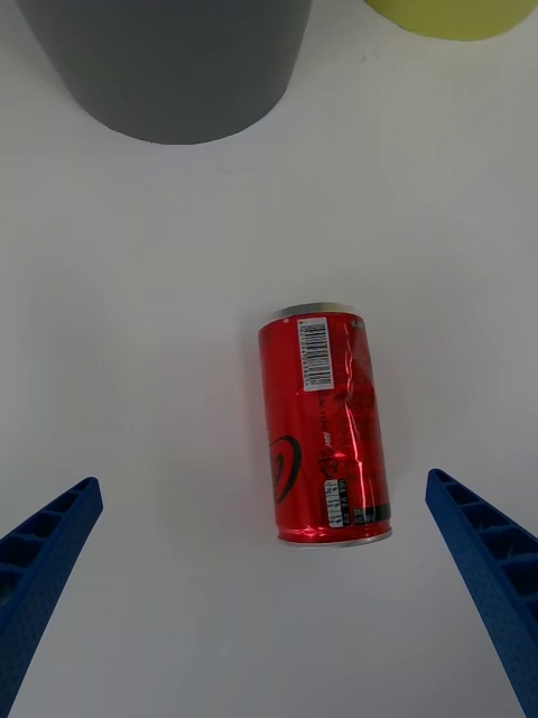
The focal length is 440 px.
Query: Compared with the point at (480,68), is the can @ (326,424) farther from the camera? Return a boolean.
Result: false
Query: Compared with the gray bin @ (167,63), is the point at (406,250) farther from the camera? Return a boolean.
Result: true
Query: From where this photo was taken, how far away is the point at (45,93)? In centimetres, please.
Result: It's roughly 27.5 cm from the lens.
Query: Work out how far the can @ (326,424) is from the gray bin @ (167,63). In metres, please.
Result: Roughly 0.189 m.
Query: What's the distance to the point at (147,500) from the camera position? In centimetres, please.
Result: Its depth is about 21.9 cm.
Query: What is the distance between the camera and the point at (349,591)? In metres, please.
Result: Approximately 0.216 m.
